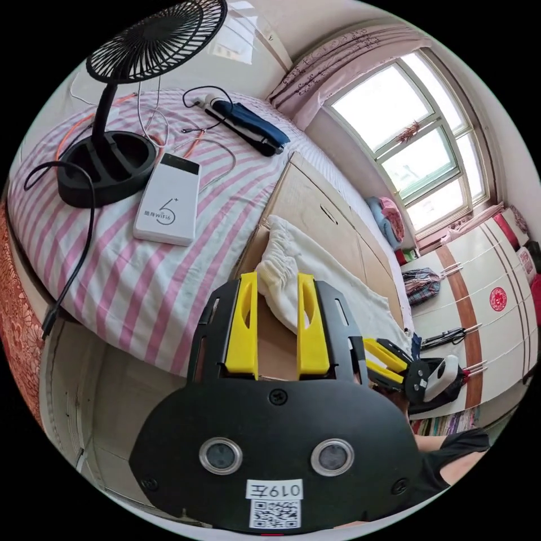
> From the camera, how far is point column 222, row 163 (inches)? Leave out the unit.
17.1
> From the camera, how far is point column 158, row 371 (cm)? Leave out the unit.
21.4
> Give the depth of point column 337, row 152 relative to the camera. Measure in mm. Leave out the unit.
2084
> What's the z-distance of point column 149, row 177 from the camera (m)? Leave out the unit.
0.239
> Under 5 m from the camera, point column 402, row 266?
yes
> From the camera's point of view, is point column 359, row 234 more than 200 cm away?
no
